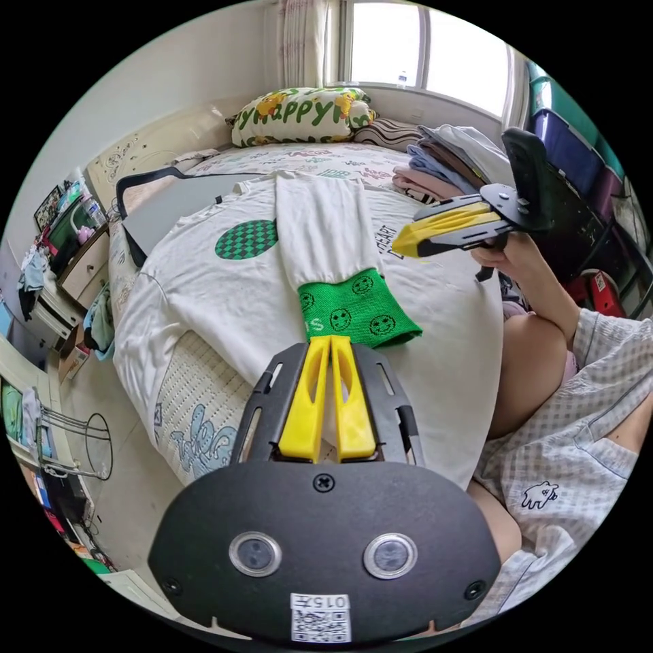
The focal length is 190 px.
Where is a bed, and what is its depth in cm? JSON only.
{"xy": [204, 422], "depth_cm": 16.8}
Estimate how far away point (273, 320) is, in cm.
21.3
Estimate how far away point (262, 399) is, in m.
0.08
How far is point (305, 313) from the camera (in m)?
0.21
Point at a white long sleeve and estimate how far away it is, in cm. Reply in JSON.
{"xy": [224, 299], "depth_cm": 22.9}
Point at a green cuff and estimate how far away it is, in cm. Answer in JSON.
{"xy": [357, 309], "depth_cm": 21.1}
